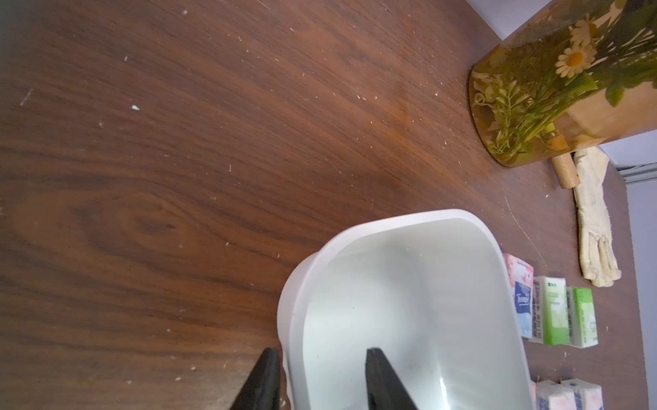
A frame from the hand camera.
(1) Exercise: find the lateral displacement from the fingertips to the white oblong plastic storage box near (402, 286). In cm, please. Answer in JSON. Positive means right.
Solution: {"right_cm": 6.3}
(2) What's the approach distance from the fingertips to the white oblong plastic storage box, in cm? Answer in JSON.
Solution: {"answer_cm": 9.2}
